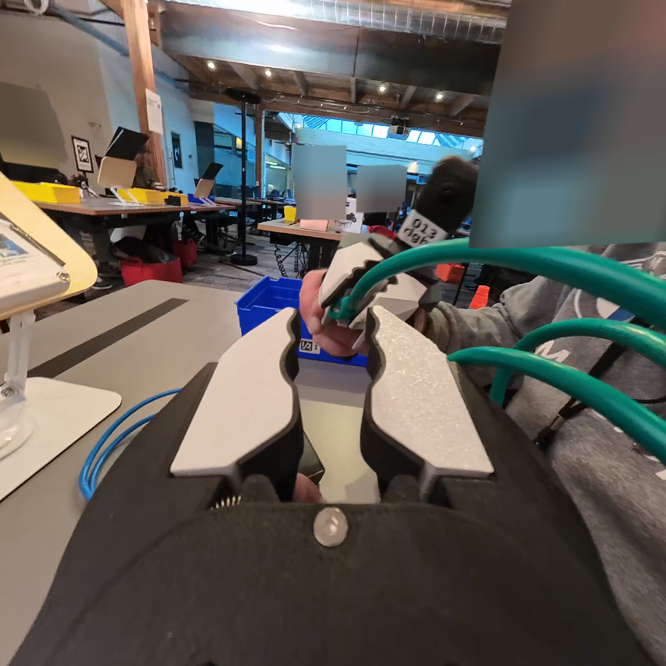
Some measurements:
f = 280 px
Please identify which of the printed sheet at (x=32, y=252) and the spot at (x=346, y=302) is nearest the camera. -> Pretty sure it's the spot at (x=346, y=302).
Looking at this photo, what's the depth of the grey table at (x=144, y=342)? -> 21.2 inches from the camera.
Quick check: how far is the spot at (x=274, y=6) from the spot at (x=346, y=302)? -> Close to 169.7 inches.
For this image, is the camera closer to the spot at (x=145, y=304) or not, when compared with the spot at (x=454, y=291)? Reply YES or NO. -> YES
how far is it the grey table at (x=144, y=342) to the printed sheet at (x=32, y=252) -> Approximately 9.6 inches.
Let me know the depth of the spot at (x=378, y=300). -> Its depth is about 6.3 inches.
